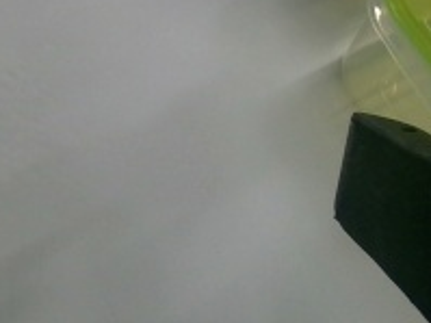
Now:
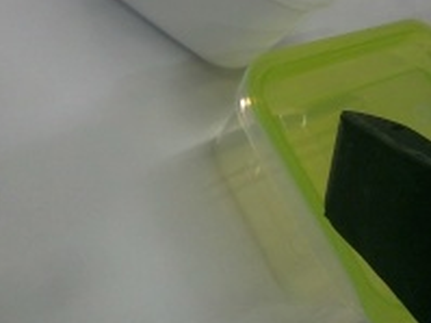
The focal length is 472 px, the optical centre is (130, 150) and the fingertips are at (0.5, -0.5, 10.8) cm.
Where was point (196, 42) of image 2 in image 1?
out of view
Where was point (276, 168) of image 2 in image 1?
[424, 79]
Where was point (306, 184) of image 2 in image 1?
out of view
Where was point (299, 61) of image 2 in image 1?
out of view
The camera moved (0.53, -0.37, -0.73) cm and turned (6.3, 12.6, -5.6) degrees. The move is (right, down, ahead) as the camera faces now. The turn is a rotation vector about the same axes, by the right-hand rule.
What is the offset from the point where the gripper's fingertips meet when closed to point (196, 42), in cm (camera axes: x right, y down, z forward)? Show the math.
Match in image 1: out of view, so can't triangulate
Depth by eye ≈ 22.7 cm
Right of the camera = (x - centre x) * depth / focal length = (196 - 130) * 22.7 / 472 = 3.2 cm
Down from the camera = (y - centre y) * depth / focal length = (42 - 150) * 22.7 / 472 = -5.2 cm
Offset = (right, down, depth) - fingertips = (3.2, -5.2, 22.7) - (0.5, -0.5, 10.8) = (2.7, -4.7, 11.9) cm
Would the fingertips close on that exact spot? no
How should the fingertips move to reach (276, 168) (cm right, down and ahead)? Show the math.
Match in image 1: (424, 79)
Lens distortion: small, but the shift is too small to rely on once the turn is undone
Depth by eye ≈ 16.6 cm
Right of the camera = (x - centre x) * depth / focal length = (276 - 130) * 16.6 / 472 = 5.1 cm
Down from the camera = (y - centre y) * depth / focal length = (168 - 150) * 16.6 / 472 = 0.6 cm
Offset = (right, down, depth) - fingertips = (5.1, 0.6, 16.6) - (0.5, -0.5, 10.8) = (4.6, 1.1, 5.8) cm
Would the fingertips close on that exact spot? no
